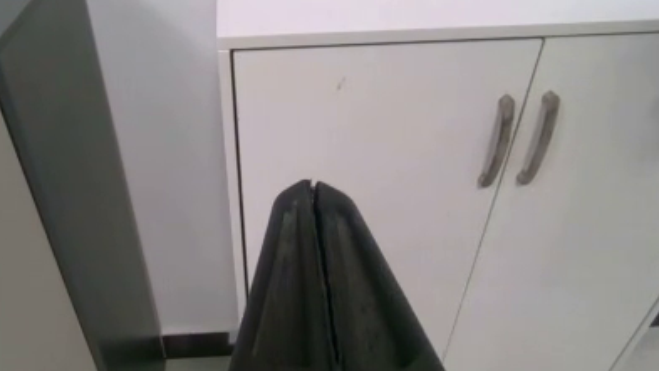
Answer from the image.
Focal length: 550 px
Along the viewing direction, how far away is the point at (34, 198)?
50.8 cm

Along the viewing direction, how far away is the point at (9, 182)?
49.1 cm

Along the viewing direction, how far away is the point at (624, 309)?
75.2 cm

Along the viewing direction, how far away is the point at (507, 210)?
61.0 cm

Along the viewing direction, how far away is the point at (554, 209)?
61.9 cm

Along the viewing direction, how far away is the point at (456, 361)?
75.3 cm

